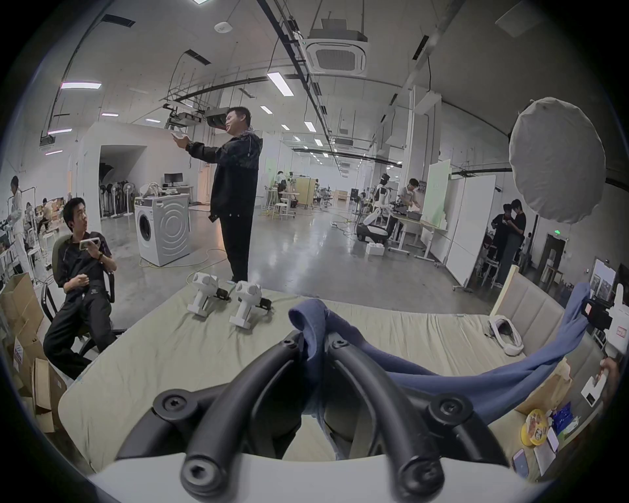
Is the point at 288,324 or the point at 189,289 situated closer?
the point at 288,324

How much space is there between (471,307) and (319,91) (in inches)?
283.59

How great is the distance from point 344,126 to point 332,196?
10.281ft

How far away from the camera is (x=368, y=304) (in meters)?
1.821

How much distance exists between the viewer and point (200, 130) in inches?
203.88

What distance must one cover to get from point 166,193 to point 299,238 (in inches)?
99.59

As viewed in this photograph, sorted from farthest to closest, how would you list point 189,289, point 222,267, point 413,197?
point 413,197, point 222,267, point 189,289

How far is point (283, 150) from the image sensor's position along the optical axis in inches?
258.39

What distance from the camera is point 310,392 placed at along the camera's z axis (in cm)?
8.7

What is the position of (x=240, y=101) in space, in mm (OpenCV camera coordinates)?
(-2624, -5378, 4816)

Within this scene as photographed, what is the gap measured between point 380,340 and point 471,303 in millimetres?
2303

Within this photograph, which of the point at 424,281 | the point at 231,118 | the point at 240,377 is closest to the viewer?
the point at 240,377

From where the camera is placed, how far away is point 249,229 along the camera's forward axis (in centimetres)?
137.9

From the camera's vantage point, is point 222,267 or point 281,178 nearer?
point 222,267

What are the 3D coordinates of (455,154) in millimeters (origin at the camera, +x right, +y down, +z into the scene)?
(5049, -3524, 4777)

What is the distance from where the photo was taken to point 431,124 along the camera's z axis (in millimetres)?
4195

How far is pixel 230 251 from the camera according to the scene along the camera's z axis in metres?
1.351

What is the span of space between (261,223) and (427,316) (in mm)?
4228

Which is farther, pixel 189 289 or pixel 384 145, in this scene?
pixel 384 145

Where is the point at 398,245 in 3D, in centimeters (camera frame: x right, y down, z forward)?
(192.0, -16.8, 396.9)

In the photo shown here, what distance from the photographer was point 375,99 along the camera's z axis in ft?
15.343

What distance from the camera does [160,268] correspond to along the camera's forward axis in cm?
175.6

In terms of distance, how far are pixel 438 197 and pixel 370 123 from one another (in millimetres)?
4760
